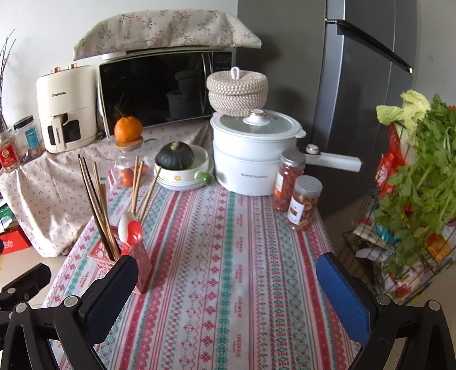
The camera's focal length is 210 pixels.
Q: Confirm or deny: the dark squash at pixel (x=176, y=156) is wider than 70 mm.
A: Yep
Q: I want to know how far the orange at pixel (x=128, y=127) is from the camera. (in mm)
A: 503 mm
Q: Is it the white pot at pixel (x=249, y=145) or the dark squash at pixel (x=176, y=156) that's closer to the camera?
A: The white pot
